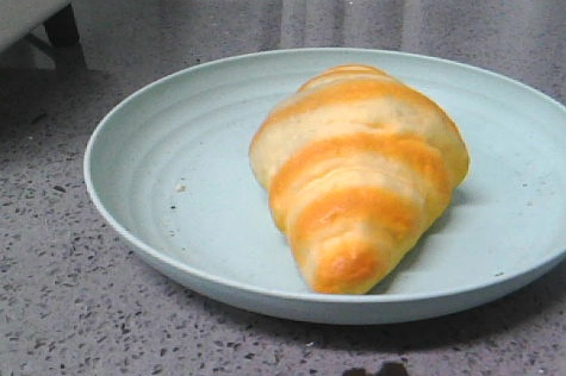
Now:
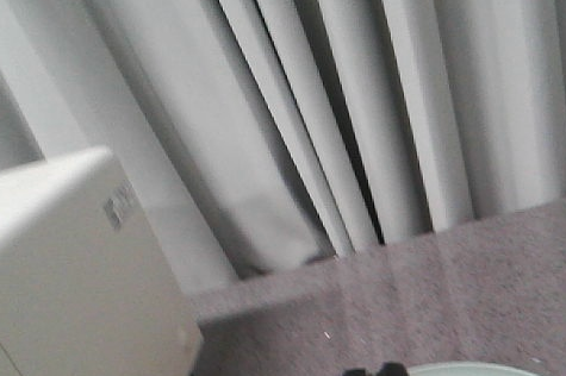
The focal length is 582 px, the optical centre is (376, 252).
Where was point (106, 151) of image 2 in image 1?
out of view
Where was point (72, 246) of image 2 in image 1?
out of view
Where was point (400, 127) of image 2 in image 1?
out of view
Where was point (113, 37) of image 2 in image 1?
out of view
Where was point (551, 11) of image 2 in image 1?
out of view
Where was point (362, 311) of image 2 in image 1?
[303, 24]
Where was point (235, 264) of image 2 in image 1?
out of view
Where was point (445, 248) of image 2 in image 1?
out of view
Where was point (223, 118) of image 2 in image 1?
out of view
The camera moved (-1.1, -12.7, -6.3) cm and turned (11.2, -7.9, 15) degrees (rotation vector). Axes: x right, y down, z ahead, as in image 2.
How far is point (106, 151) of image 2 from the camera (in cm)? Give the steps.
Match in image 1: out of view, so can't triangulate
Depth by eye ≈ 40.5 cm
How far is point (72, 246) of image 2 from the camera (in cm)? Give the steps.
Match in image 1: out of view, so can't triangulate
Depth by eye ≈ 33.4 cm
